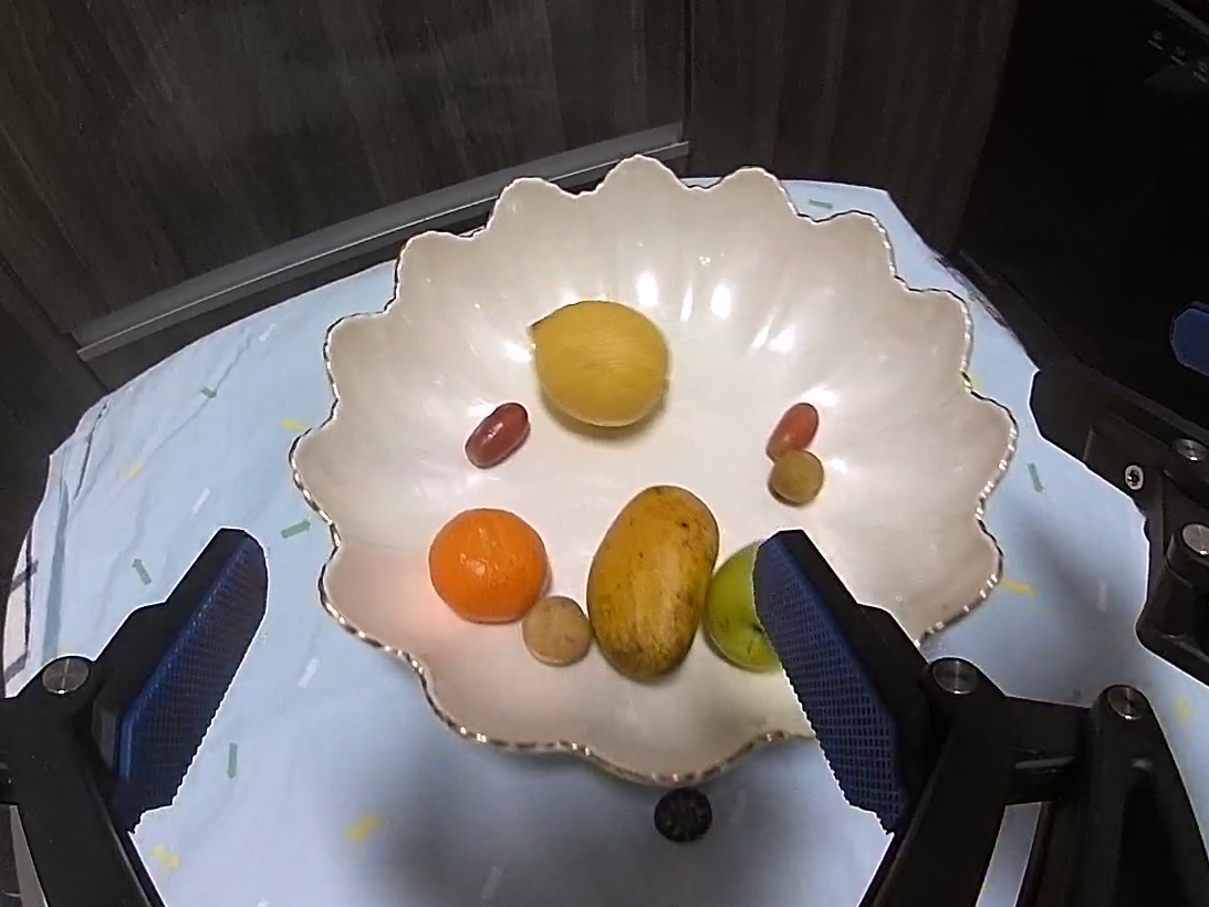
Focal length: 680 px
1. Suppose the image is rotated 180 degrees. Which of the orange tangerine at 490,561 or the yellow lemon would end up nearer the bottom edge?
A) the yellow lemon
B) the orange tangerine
A
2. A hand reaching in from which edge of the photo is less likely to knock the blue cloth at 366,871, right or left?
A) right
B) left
A
